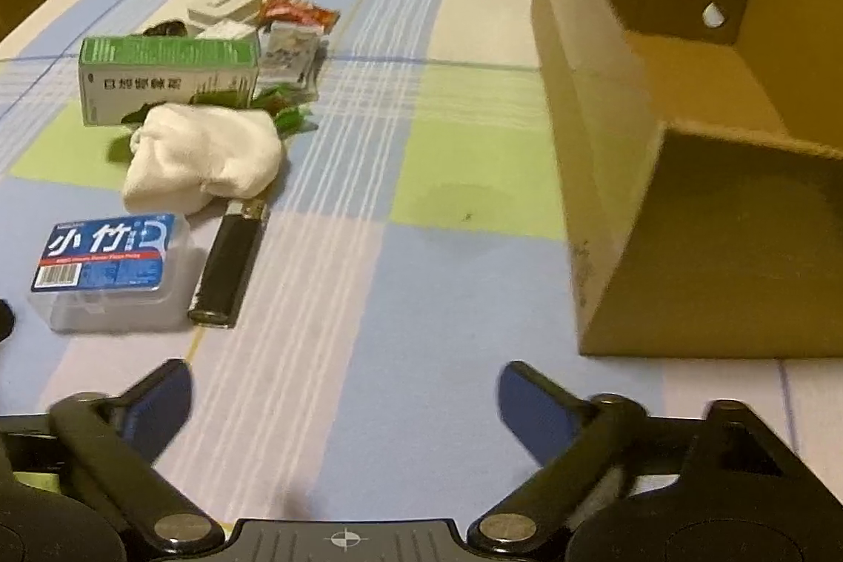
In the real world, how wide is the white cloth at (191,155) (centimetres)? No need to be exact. 9
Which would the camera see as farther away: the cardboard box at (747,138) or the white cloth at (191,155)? white cloth
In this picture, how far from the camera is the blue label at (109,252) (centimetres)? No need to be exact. 26
